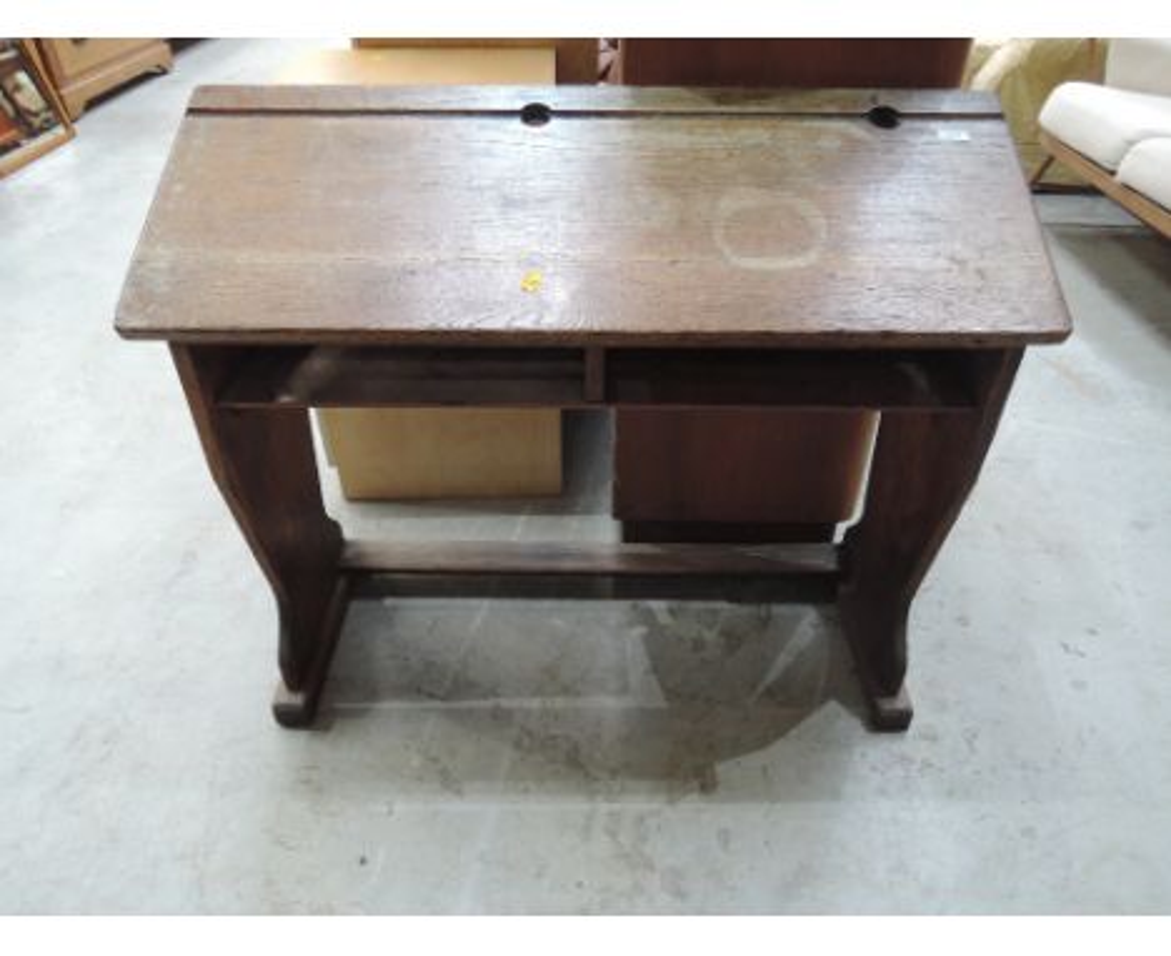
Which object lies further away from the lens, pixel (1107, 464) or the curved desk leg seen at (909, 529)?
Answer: pixel (1107, 464)
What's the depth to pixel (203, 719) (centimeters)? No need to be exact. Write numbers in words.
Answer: one hundred seventy-eight centimetres
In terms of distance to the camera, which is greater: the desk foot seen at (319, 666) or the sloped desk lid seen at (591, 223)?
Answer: the desk foot
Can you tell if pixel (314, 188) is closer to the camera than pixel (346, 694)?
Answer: yep
